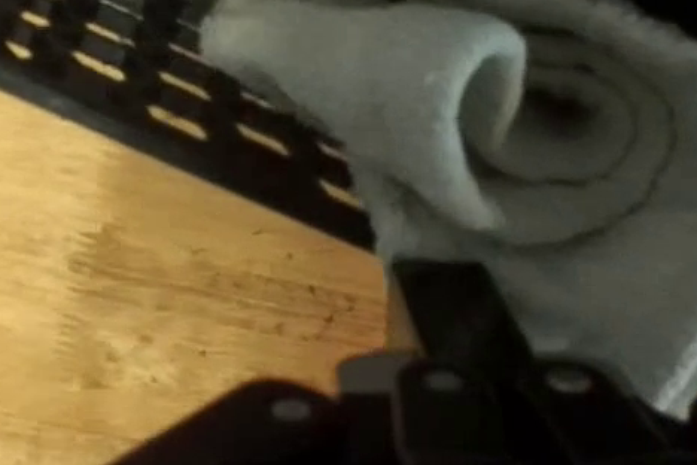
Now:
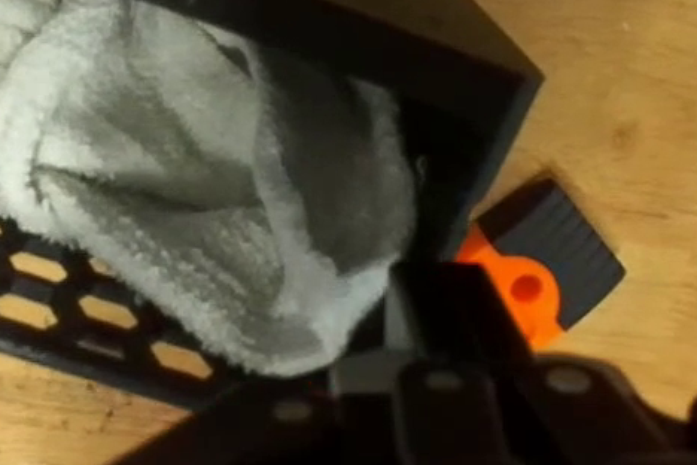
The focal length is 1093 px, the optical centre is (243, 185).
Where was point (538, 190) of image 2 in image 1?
out of view
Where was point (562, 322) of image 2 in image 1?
out of view
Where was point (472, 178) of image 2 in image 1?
moved
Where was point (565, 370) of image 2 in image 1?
on the gripper
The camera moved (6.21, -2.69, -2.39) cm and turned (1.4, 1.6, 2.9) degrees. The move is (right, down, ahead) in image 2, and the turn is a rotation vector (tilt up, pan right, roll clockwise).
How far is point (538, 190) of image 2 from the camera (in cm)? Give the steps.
Match in image 1: out of view, so can't triangulate
Estimated depth ≈ 32.4 cm
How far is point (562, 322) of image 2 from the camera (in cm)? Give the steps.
Match in image 1: out of view, so can't triangulate
Estimated depth ≈ 32.9 cm
